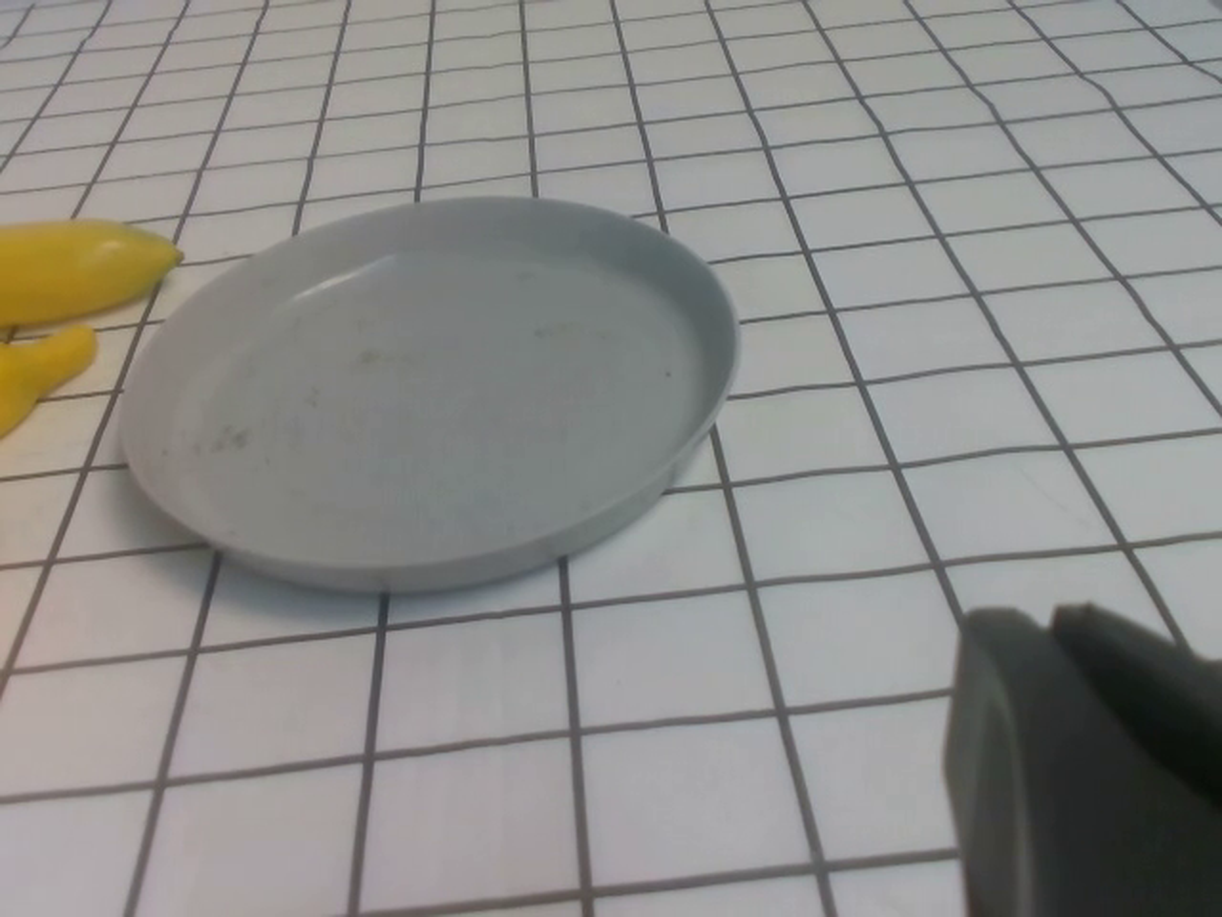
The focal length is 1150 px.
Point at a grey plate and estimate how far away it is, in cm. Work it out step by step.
Pixel: (432, 384)
Edges: (124, 454), (738, 339)
Size in the image = sqrt((738 - 124)^2 + (454 - 339)^2) = 625 px
Real size: about 18.4 cm
Distance from the camera = focal length * real size / size in the image = 1150 * 18.4 / 625 = 33.9 cm
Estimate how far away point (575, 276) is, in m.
0.412
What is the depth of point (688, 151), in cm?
48.9
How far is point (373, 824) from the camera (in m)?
0.256
